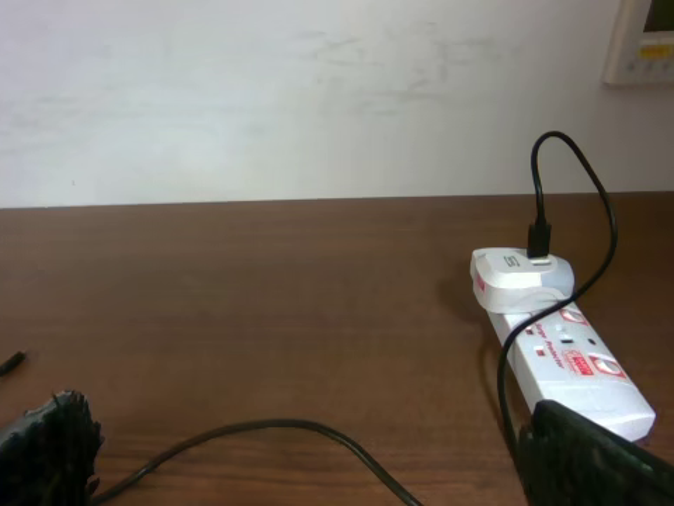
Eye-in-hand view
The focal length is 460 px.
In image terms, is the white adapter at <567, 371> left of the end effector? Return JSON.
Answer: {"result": false}
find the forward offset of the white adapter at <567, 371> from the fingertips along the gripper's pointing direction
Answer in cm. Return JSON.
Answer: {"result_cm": 16.6}
